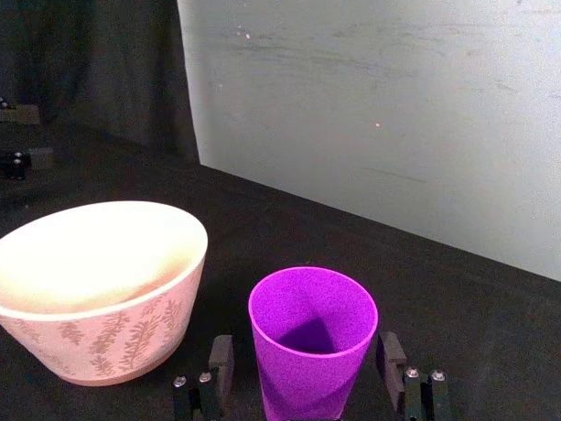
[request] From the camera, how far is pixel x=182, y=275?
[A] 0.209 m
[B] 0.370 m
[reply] [A] 0.209 m
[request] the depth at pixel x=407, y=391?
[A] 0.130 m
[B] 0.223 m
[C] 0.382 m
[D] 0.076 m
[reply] [A] 0.130 m
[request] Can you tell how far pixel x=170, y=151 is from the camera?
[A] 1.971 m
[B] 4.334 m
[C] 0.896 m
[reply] [C] 0.896 m
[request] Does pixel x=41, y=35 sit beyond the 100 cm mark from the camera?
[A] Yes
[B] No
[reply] [B] No
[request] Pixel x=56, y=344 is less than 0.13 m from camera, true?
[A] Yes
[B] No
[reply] [B] No
